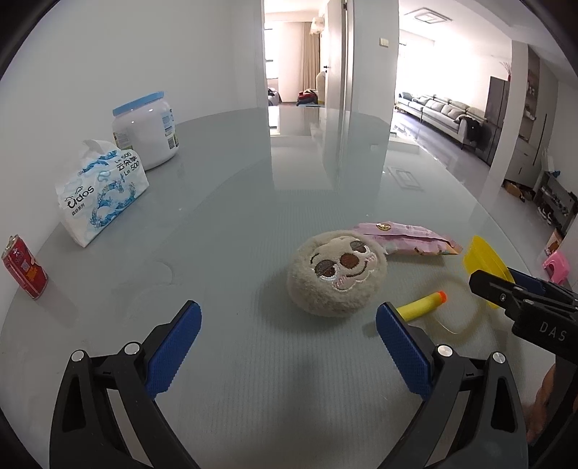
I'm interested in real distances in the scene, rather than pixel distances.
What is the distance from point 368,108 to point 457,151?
2482 mm

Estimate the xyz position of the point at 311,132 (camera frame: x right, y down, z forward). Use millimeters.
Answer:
(53, -273, 507)

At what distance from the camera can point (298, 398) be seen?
118mm

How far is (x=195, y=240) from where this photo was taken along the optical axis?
22.9 cm

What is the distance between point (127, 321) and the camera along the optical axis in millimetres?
153

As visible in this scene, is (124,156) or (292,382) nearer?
(292,382)

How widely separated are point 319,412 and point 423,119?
586.5 cm

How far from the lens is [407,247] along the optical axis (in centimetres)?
19.5

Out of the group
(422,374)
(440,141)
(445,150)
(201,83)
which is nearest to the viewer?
(422,374)

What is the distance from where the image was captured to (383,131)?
1.821 feet

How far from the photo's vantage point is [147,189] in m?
0.327

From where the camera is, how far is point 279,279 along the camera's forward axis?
0.191m

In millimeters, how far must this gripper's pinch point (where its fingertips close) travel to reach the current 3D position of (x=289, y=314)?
42

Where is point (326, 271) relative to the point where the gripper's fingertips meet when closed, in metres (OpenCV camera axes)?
(0.024, -0.014, 0.013)

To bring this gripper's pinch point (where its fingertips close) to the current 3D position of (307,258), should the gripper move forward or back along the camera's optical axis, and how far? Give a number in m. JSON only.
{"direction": "forward", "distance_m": 0.023}

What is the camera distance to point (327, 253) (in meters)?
0.153

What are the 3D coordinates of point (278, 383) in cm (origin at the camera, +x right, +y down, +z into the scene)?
(-0.8, 9.6, 12.7)

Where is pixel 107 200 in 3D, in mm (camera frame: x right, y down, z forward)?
(-270, -61, 241)

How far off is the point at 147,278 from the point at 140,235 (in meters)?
0.081

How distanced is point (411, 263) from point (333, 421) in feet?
0.535

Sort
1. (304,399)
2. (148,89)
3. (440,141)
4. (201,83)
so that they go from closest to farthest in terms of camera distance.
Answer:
(304,399), (148,89), (201,83), (440,141)

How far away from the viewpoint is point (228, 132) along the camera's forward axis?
53.3 cm

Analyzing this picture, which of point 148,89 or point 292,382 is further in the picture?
point 148,89

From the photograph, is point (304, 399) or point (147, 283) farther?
point (147, 283)

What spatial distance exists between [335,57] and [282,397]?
269.2 centimetres

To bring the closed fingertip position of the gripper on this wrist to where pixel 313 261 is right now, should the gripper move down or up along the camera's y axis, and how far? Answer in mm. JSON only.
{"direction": "up", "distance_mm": 21}

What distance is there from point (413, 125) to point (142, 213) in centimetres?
517.0
